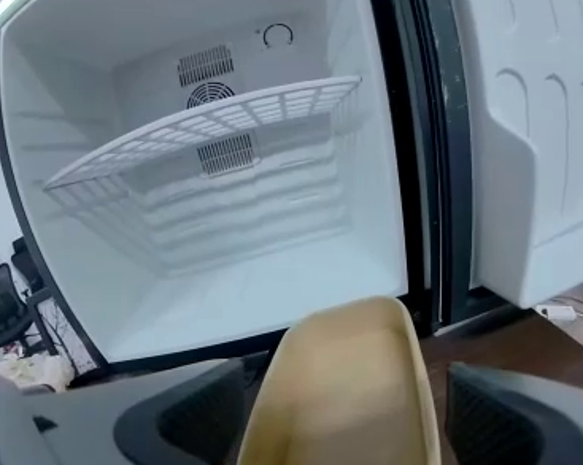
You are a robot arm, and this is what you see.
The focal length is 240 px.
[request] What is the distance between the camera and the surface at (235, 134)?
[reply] 38.8 centimeters.
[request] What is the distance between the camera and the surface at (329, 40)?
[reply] 25.0 centimeters.
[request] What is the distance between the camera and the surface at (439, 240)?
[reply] 17.0 centimeters.
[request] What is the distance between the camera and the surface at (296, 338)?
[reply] 20.6 centimeters.
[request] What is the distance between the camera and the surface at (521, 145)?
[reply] 9.9 centimeters.
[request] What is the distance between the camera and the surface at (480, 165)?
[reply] 13.8 centimeters.
